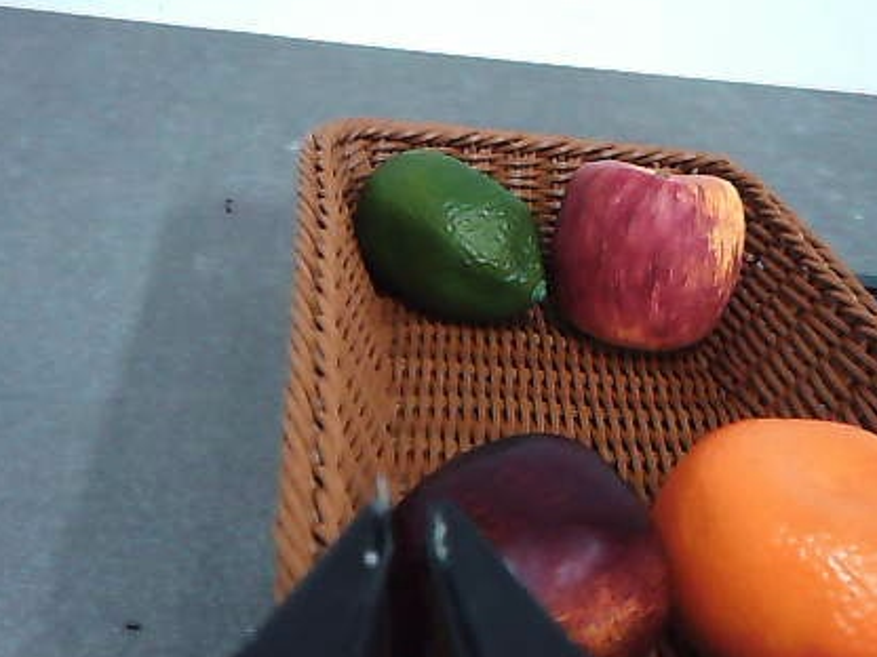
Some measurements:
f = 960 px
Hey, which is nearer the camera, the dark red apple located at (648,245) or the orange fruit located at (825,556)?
the orange fruit
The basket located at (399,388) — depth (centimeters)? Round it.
34 centimeters
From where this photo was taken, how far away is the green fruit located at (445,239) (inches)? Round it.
14 inches
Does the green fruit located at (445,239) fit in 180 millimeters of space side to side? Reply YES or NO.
YES
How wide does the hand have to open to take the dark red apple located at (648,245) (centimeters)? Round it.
7 centimeters
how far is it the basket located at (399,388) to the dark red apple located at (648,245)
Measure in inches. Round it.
4 inches
